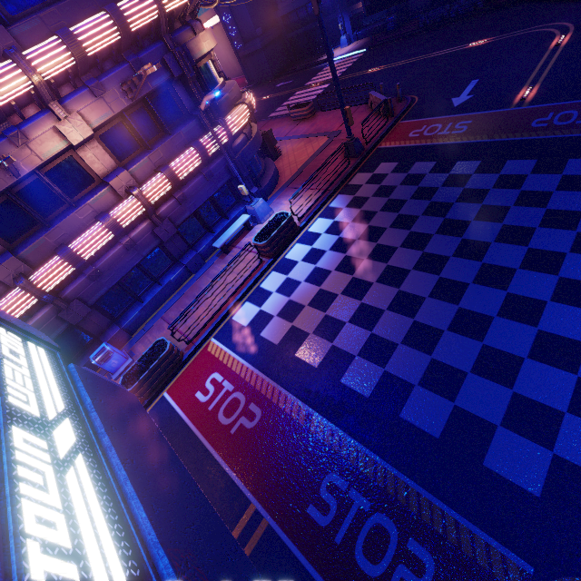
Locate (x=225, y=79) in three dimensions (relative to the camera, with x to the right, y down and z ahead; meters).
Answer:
(-3.69, -12.01, 16.53)

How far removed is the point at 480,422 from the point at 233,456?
21.0ft

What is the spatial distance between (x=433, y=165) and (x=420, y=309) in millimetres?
7965

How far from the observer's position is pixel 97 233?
11016mm

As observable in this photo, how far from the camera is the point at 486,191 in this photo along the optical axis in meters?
10.9

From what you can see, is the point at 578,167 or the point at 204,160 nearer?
the point at 578,167

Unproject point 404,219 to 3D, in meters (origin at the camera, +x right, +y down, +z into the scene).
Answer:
(4.59, -2.87, 11.70)

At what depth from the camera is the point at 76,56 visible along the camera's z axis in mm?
9297

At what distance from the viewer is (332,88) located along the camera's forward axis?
86.7 feet

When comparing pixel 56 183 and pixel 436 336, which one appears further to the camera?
pixel 56 183

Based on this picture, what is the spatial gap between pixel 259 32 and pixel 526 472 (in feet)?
158

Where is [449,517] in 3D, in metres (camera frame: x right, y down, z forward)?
(3.15, 4.50, 5.74)

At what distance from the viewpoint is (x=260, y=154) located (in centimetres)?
2008

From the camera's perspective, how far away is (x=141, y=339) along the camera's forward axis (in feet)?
43.7

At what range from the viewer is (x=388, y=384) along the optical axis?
785 centimetres

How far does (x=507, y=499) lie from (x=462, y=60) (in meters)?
24.5

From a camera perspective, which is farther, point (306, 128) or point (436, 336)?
point (306, 128)

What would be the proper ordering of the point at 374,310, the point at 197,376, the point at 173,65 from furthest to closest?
1. the point at 173,65
2. the point at 197,376
3. the point at 374,310

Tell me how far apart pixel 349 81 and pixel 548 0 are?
45.2 feet

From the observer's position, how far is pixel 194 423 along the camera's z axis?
9516mm

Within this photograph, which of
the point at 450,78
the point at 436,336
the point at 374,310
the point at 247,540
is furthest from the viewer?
the point at 450,78

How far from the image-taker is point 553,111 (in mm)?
12258

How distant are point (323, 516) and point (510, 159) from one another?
45.5 feet
